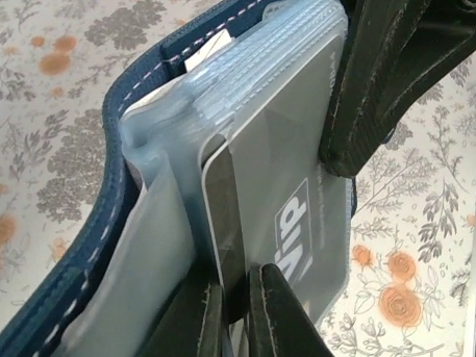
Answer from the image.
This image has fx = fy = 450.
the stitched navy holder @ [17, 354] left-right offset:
3.0 centimetres to the left.
